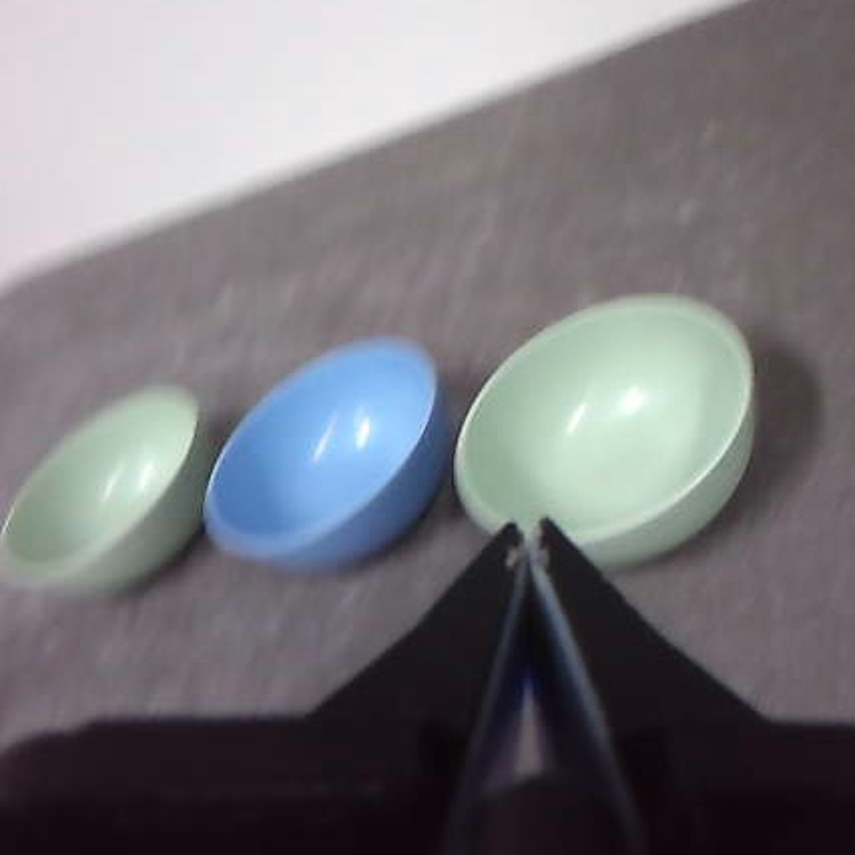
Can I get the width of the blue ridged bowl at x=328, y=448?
I'd say 13.0 centimetres.
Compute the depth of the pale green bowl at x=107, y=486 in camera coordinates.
Roughly 57.7 centimetres from the viewpoint.
